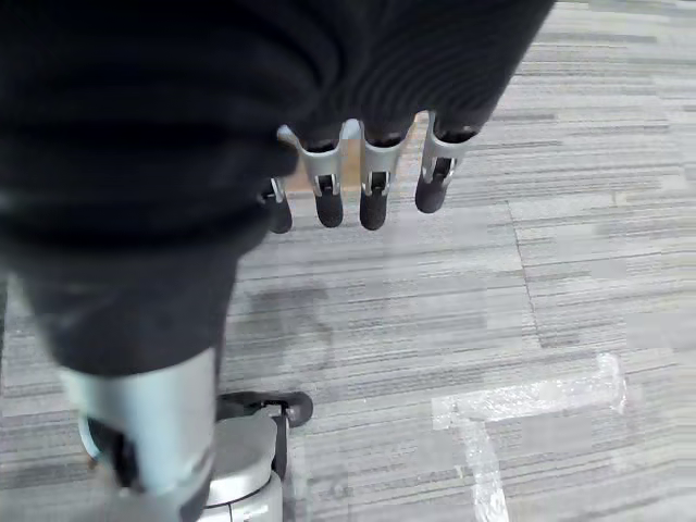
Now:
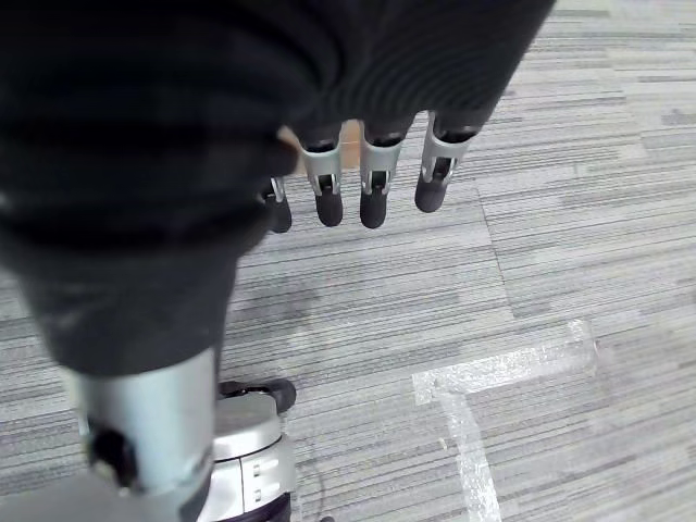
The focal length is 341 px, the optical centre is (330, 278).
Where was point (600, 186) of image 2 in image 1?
[638, 216]
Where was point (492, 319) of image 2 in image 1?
[517, 346]
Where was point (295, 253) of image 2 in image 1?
[321, 266]
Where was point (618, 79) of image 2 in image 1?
[662, 107]
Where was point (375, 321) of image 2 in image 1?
[397, 340]
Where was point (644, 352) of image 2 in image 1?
[674, 393]
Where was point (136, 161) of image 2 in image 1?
on the gripper
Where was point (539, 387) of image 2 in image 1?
[563, 421]
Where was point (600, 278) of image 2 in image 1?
[633, 312]
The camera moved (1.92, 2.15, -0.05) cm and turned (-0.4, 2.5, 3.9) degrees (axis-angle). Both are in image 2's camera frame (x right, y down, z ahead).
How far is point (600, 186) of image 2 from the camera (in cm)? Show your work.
Same point in image 1: (638, 216)
Lens distortion: small
Corrected for the turn = (638, 216) rotated by (0.4, -2.5, -3.9) degrees = (608, 196)
Disparity in y = 196 - 186 = 10 px
Pixels from centre = 196 - 278 = -82 px
Depth = (focal length × move down - pixels from centre × move ahead) / disparity = (341 × 2.15 - (-82) × (-0.05)) / 10 = (733.15 - 4.1) / 10 = 729.05 / 10 = 72.9 cm
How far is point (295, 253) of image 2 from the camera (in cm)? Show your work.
Same point in image 1: (321, 266)
Lens distortion: small
Corrected for the turn = (321, 266) rotated by (0.4, -2.5, -3.9) degrees = (305, 265)
Disparity in y = 265 - 253 = 12 px
Pixels from centre = 265 - 278 = -13 px
Depth = (focal length × move down - pixels from centre × move ahead) / disparity = (341 × 2.15 - (-13) × (-0.05)) / 12 = (733.15 - 0.65) / 12 = 732.5 / 12 = 61.0 cm
